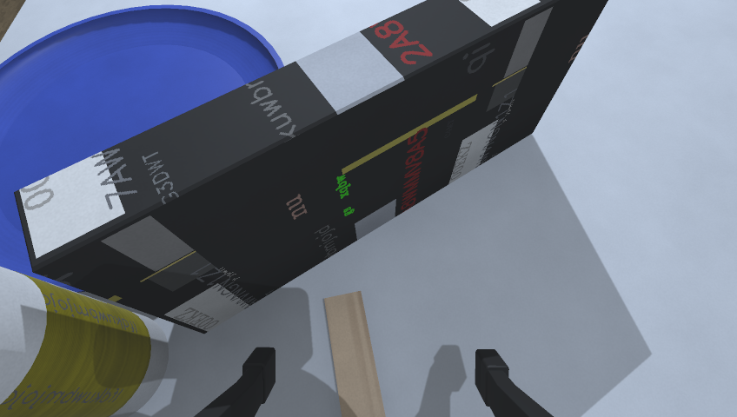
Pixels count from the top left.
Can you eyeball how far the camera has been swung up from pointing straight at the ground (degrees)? ~27 degrees
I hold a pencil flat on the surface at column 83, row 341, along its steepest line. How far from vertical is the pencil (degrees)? ~0 degrees
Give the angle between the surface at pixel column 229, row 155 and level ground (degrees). ~0 degrees
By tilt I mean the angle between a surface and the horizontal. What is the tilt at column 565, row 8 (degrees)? ~90 degrees
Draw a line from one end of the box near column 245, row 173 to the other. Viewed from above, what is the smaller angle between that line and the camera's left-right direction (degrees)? ~33 degrees
